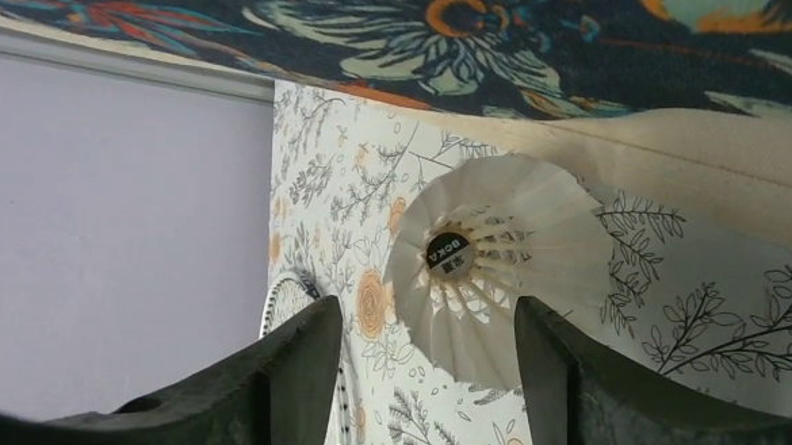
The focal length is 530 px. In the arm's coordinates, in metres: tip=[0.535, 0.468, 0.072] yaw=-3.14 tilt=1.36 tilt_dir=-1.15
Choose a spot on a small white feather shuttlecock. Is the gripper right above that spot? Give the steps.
Small white feather shuttlecock: pixel (501, 230)
Where the gripper would land: (442, 313)
Offset right in the image ≈ 0.010 m
Offset up in the image ≈ 0.024 m
Image right, in the arm's axes = (cos(yaw), sin(yaw)) = (cos(-3.14), sin(-3.14)) = (-1.000, -0.002)
Image up, in the arm's axes = (-sin(yaw), cos(yaw)) = (0.002, -1.000)
Move = offset right × image right + offset up × image up = 0.010 × (-1.000, -0.002) + 0.024 × (0.002, -1.000) = (-0.010, -0.024) m
Target = tip + move = (0.535, 0.468) + (-0.010, -0.024) = (0.525, 0.444) m
Distance to move = √((-0.010)² + (-0.024)²) = 0.026 m
Lined up (within 0.02 m)? 0.026 ≥ 0.02, so no
